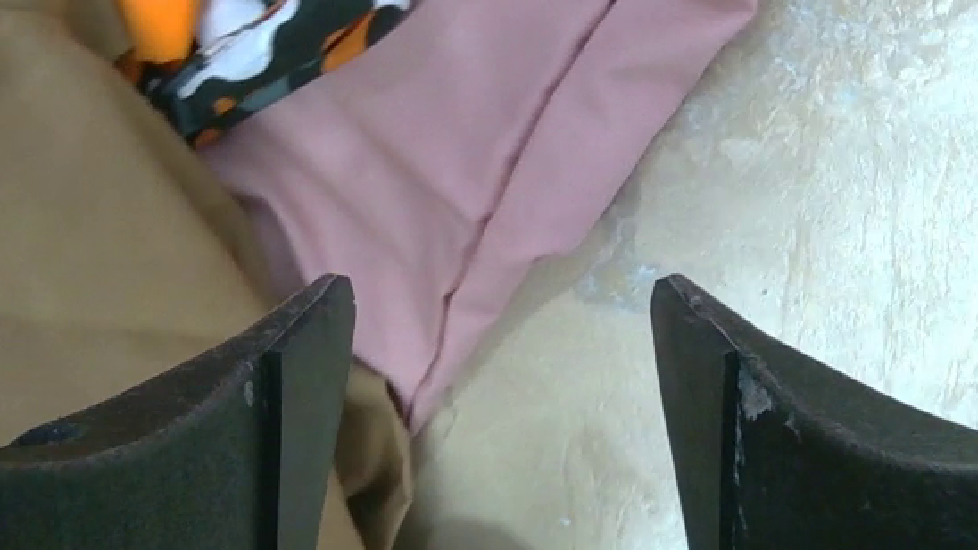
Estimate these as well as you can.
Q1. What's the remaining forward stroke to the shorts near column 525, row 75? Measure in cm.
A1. Approximately 9.8 cm.

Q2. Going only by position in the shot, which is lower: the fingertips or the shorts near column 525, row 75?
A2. The fingertips.

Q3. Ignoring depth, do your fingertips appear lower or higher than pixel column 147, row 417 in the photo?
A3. Higher.

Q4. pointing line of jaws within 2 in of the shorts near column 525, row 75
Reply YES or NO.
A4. YES

